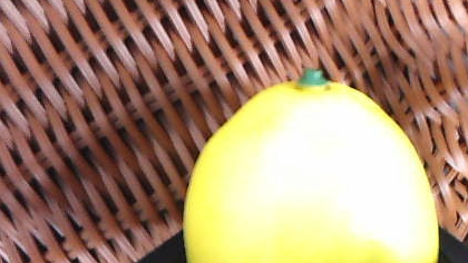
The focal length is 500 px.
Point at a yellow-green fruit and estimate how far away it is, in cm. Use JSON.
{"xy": [310, 230], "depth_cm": 8.6}
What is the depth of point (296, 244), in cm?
8.6
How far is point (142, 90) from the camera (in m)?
0.142
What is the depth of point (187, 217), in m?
0.099
